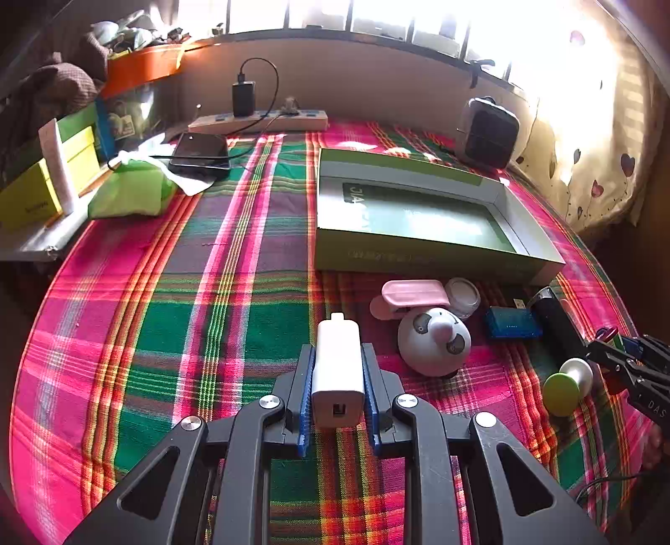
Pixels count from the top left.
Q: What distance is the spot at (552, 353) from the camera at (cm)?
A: It's 15.0 cm away.
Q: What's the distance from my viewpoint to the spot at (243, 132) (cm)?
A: Maybe 37.4 cm.
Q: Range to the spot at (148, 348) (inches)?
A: Close to 5.0 in.
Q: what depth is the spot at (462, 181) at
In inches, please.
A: It's about 10.6 in away.
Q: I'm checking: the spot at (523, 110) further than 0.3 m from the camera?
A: yes
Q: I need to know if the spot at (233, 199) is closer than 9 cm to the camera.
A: no
